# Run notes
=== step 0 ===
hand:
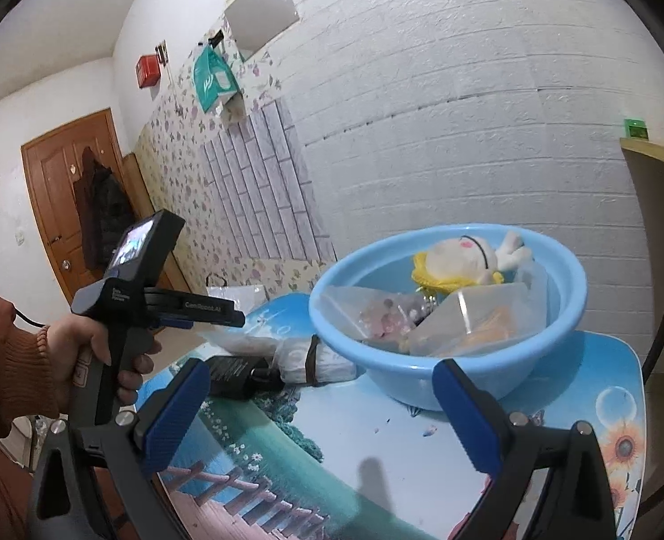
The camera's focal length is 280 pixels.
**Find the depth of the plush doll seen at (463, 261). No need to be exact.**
0.24 metres

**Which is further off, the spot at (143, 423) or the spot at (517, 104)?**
the spot at (517, 104)

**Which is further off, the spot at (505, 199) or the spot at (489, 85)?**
the spot at (505, 199)

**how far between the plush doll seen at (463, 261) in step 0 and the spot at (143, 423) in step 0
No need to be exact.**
0.26 metres

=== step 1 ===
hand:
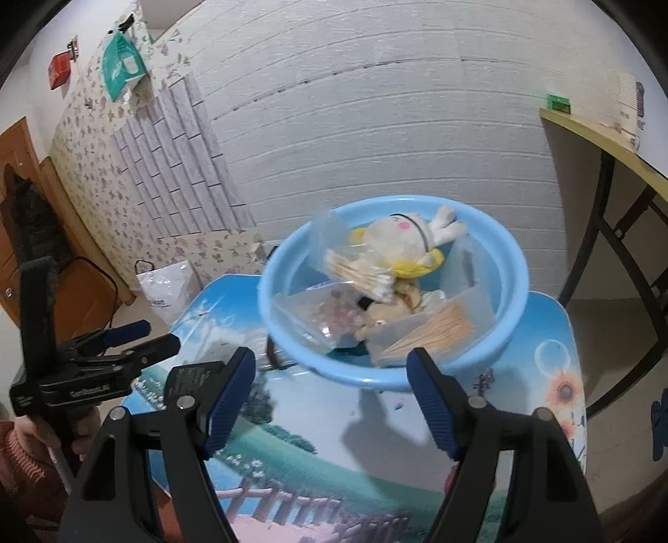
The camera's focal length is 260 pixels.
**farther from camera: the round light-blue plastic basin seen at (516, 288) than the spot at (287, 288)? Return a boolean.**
false

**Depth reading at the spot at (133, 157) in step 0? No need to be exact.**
1.66 metres

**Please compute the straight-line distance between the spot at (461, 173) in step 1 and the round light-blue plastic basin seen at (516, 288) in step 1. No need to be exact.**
0.51 metres

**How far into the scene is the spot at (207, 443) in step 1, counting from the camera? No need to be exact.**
0.06 metres

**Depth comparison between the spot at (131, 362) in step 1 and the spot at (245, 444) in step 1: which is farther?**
the spot at (245, 444) in step 1

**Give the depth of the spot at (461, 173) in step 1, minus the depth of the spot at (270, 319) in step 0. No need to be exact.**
0.09 metres

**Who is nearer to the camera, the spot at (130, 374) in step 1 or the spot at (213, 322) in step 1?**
the spot at (130, 374) in step 1

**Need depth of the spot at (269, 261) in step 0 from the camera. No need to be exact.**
1.19 metres

